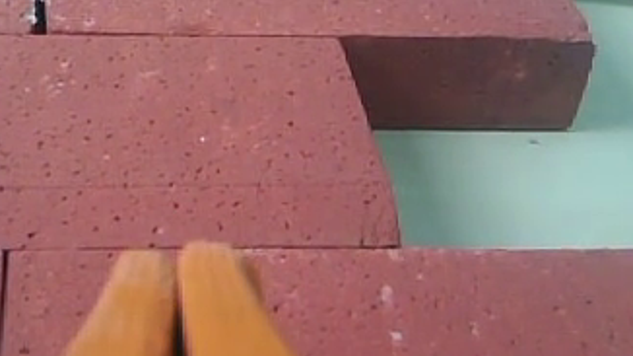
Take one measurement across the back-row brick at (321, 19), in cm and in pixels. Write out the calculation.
Actual span ≈ 22.7 cm
Edge pixels: (50, 14), (584, 24)
Span in pixels = √((584 - 50)² + (24 - 14)²) = 534 px
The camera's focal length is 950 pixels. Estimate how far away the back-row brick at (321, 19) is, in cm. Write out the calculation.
Distance = focal length × actual span / span in pixels = 950 × 22.7 / 534 = 40.4 cm
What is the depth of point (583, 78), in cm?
41.1
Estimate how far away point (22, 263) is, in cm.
28.5
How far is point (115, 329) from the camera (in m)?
0.09
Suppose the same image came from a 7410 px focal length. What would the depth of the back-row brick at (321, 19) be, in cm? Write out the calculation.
Distance = focal length × actual span / span in pixels = 7410 × 22.7 / 534 = 315.0 cm
